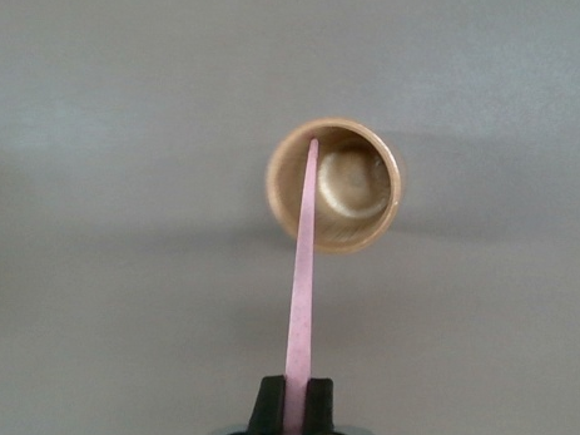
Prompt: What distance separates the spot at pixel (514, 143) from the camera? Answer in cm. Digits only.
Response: 37.3

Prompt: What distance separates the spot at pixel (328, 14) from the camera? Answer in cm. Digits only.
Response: 39.7

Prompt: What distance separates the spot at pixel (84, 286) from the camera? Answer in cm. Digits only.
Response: 49.3

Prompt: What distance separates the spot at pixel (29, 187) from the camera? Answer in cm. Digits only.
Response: 49.3

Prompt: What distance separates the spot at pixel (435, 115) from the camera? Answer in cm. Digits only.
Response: 38.6

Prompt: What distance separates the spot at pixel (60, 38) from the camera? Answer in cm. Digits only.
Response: 46.3

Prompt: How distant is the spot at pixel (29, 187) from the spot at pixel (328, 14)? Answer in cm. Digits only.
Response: 33.1

